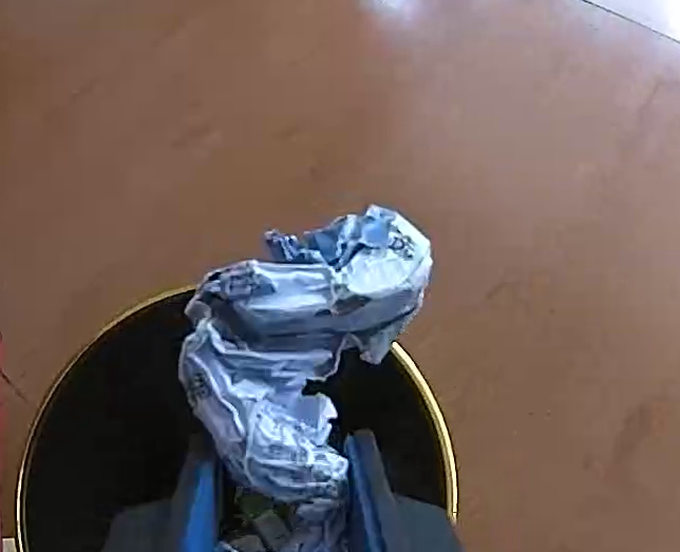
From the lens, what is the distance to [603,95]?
690 millimetres

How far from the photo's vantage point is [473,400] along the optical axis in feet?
1.871

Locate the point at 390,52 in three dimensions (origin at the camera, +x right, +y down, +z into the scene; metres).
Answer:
(0.065, -0.278, 0.772)

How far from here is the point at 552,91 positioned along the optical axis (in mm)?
705

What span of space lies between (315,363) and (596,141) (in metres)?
0.636

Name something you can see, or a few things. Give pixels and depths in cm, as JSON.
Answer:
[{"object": "wooden floor", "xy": [597, 242], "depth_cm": 61.5}, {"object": "crumpled blue-and-white plastic wrapper", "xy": [301, 347], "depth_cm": 12.4}]

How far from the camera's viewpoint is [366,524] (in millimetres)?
95

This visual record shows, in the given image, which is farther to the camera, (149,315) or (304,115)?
(304,115)

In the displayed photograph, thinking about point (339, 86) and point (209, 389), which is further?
point (339, 86)

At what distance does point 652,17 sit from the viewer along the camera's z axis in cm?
73.3

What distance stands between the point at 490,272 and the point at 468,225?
0.057 m

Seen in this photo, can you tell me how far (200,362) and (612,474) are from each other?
0.506 m

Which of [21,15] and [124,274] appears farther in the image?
[21,15]

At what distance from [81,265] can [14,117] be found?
32.9 cm

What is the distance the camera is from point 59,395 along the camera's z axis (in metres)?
0.357

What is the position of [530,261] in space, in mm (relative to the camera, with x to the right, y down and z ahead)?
(188, -15, 620)

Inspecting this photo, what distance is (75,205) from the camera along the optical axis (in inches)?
29.97

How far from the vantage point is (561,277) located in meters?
0.607
